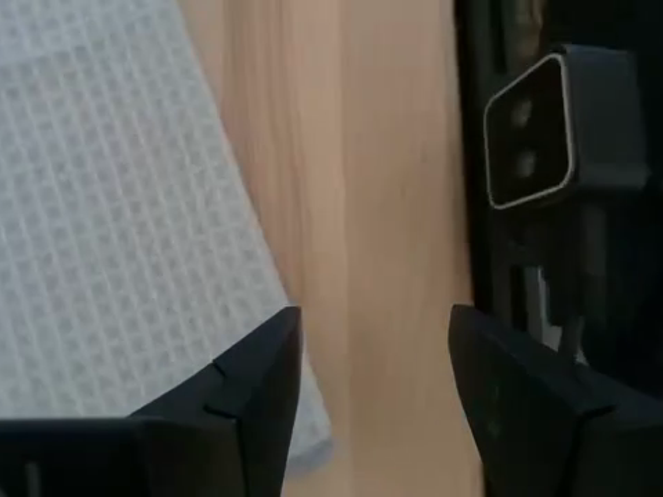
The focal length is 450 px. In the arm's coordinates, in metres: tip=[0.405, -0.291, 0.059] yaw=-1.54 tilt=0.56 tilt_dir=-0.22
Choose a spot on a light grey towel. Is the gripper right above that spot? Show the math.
Light grey towel: at (82, 276)
Where the gripper would land: (338, 333)
Error right in the image ≈ -0.089 m
Error up in the image ≈ 0.019 m
Image right, in the arm's axes = (cos(yaw), sin(yaw)) = (cos(-1.54), sin(-1.54)) = (0.031, -1.000)
Image up, in the arm's axes = (-sin(yaw), cos(yaw)) = (1.000, 0.031)
Move = error right · image right + error up · image up = -0.089 · (0.031, -1.000) + 0.019 · (1.000, 0.031) = (0.016, 0.090) m
New position = tip + move = (0.405, -0.291) + (0.016, 0.090) = (0.421, -0.201) m
Length of the move = √(0.016² + 0.090²) = 0.091 m
Lined up (within 0.02 m)? 0.091 ≥ 0.02, so no
